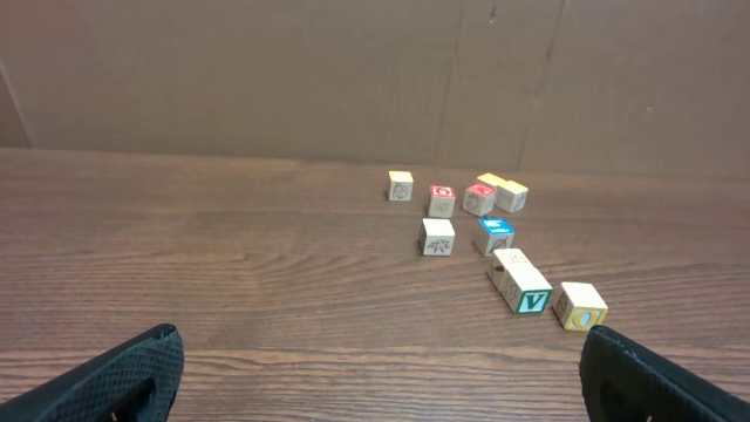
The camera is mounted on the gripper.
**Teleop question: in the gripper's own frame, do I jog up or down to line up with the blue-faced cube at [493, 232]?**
Down.

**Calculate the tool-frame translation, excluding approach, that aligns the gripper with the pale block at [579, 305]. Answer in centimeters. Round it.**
Right: 17cm and down: 14cm.

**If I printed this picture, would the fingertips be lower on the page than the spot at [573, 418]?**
No.

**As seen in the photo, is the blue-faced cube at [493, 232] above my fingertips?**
Yes.

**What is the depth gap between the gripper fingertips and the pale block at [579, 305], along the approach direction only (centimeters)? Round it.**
18cm.

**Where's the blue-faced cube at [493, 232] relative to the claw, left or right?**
Right.

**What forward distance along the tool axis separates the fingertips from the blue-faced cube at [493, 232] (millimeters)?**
285mm.

